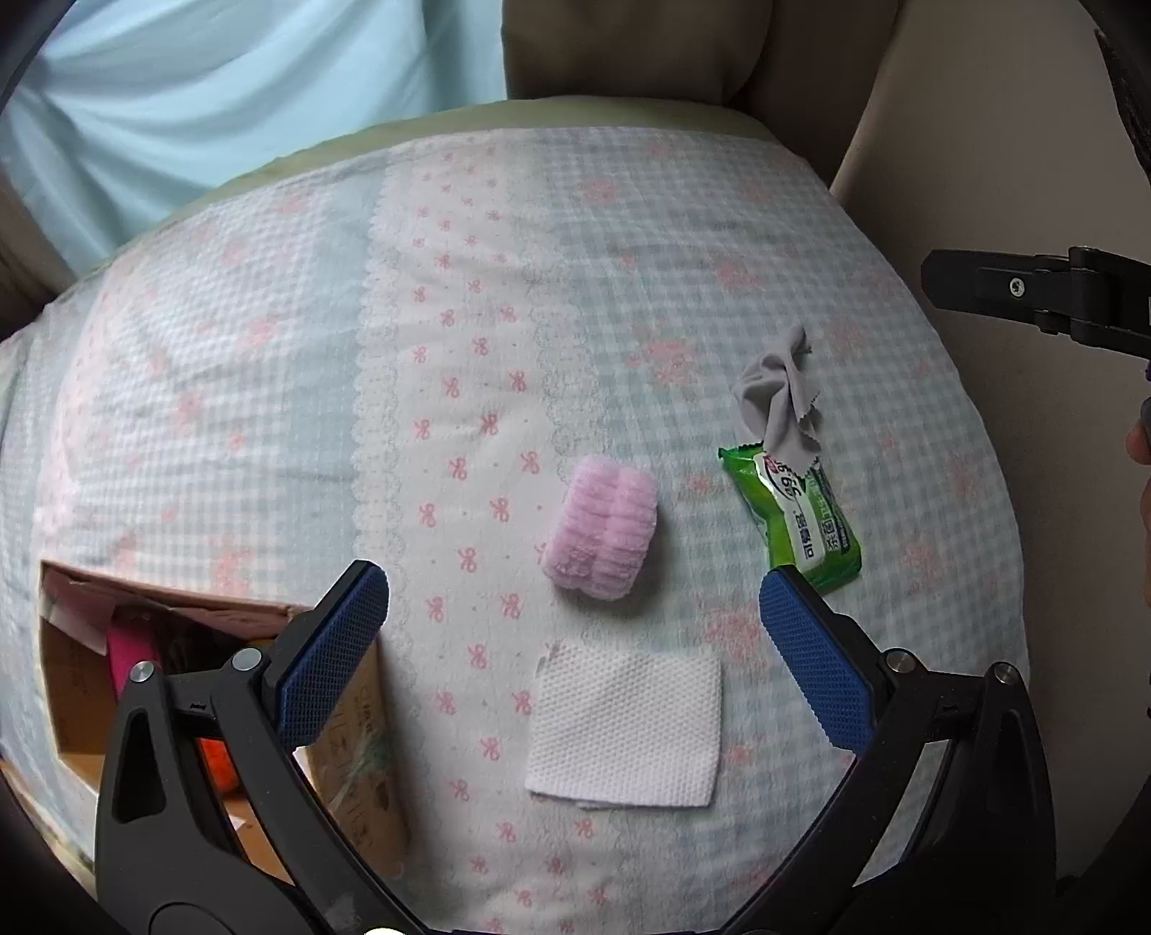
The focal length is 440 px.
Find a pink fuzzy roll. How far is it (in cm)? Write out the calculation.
Location: (601, 534)
Edge pixels: (580, 593), (628, 464)
Span in pixels = sqrt((628 - 580)^2 + (593 - 464)^2) = 138 px
Physical span ≈ 7.9 cm
Depth = focal length * physical span / span in pixels = 440 * 7.9 / 138 = 25.2 cm
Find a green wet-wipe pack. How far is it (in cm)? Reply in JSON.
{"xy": [797, 515], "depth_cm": 24.2}
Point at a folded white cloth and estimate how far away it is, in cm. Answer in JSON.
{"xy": [624, 731], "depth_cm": 22.0}
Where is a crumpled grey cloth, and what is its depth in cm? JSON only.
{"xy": [778, 396], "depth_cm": 27.3}
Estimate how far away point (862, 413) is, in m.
0.306
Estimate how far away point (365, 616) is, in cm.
9.7
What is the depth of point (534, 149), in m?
0.425
